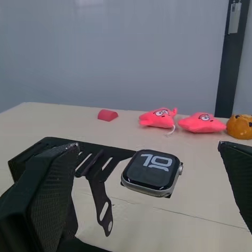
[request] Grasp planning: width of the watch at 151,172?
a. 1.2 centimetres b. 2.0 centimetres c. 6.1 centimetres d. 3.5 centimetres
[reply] d.
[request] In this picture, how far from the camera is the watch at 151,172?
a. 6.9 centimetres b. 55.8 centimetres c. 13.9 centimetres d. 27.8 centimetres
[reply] c.
